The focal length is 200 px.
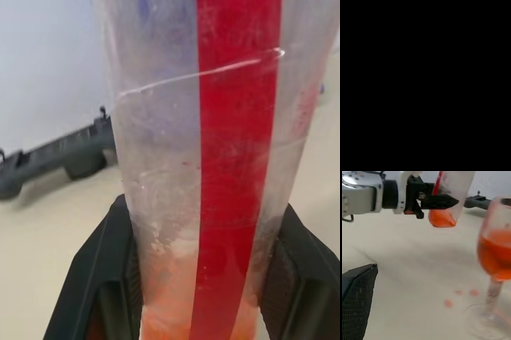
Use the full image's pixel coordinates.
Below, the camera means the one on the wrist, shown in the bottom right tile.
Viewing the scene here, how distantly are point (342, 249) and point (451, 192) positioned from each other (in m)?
0.276

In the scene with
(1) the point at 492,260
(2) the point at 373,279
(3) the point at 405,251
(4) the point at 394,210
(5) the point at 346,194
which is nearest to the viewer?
(2) the point at 373,279

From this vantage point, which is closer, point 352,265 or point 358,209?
point 358,209

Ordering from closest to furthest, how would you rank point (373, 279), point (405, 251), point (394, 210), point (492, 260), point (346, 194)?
point (373, 279) < point (492, 260) < point (346, 194) < point (394, 210) < point (405, 251)

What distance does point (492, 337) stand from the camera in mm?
285

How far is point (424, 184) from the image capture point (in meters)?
0.363

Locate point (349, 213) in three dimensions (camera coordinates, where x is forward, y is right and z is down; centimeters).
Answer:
(32.3, -12.4, -6.8)

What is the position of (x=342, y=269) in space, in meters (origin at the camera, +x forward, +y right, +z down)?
(0.399, -0.165, 0.027)

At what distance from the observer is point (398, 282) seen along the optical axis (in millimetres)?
377

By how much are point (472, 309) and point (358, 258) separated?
259 millimetres

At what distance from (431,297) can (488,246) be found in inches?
5.93

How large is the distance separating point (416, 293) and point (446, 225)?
0.164 m

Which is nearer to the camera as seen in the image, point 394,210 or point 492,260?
point 492,260

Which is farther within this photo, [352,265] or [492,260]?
[352,265]

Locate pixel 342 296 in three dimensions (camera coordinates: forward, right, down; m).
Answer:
(0.068, -0.028, 0.014)

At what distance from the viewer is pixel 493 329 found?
296 mm

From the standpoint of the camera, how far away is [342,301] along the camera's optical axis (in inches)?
2.63

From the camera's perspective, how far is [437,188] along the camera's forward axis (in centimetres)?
38.4

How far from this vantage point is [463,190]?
393mm

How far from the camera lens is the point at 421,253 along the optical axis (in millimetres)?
476

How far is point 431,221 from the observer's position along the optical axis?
424mm

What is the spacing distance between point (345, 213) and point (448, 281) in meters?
0.219

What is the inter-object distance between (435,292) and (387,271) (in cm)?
10.9
